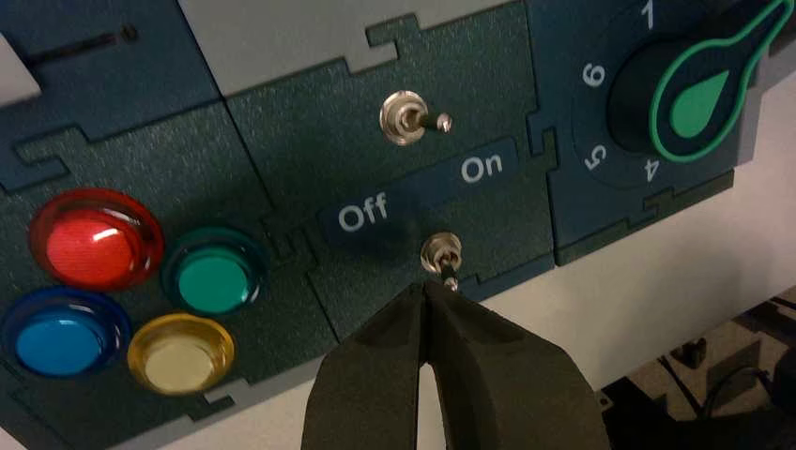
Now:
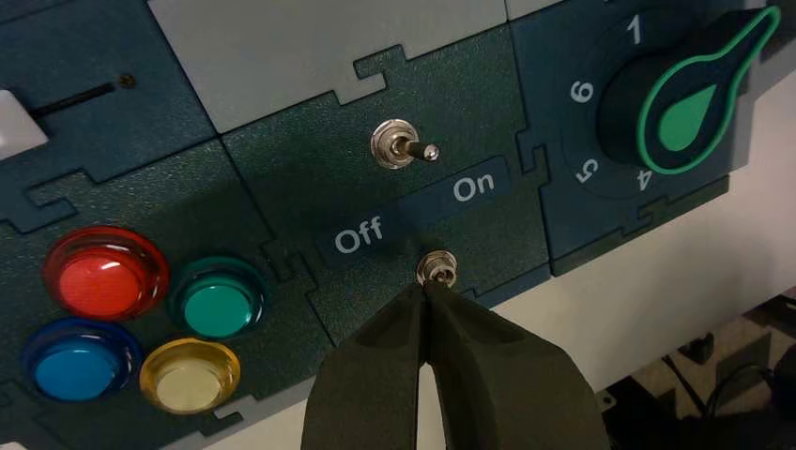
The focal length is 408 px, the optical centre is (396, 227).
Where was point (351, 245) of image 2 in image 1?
[355, 222]
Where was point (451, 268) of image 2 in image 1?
[456, 251]
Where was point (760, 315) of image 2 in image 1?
[751, 321]
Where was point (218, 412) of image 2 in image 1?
[209, 396]
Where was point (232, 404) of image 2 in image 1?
[224, 387]
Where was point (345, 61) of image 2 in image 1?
[358, 27]
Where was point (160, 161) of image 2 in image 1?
[160, 122]
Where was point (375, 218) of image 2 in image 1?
[381, 195]
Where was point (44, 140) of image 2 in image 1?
[37, 91]
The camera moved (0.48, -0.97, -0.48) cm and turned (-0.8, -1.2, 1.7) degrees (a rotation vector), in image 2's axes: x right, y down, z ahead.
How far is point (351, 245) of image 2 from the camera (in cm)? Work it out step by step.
Same point in image 1: (355, 222)
Lens distortion: small
With the camera's turn undone = (355, 222) rotated by (0.8, 1.2, -1.7) degrees = (363, 217)
Parallax in y = 217 - 245 = -28 px
Pixels from centre = 217 - 227 = -10 px
Depth = (focal length * move down - pixels from centre * move ahead) / parallax = (408 * (-0.97) - (-10) * (-0.48)) / (-28) = (-395.76 - 4.8) / (-28) = -400.56 / (-28) = 14.3 cm
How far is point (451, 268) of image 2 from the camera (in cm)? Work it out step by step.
Same point in image 1: (456, 251)
Lens distortion: small
With the camera's turn undone = (456, 251) rotated by (0.8, 1.2, -1.7) degrees = (465, 243)
Parallax in y = 243 - 268 = -25 px
Pixels from centre = 243 - 227 = 16 px
Depth = (focal length * move down - pixels from centre * move ahead) / parallax = (408 * (-0.97) - 16 * (-0.48)) / (-25) = (-395.76 - (-7.68)) / (-25) = -388.08 / (-25) = 15.5 cm
